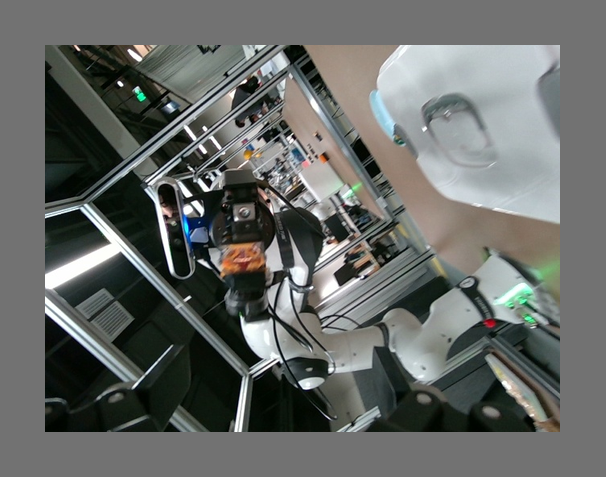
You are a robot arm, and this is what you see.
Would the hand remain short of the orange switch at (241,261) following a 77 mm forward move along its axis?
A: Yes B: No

A

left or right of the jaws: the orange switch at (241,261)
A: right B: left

B

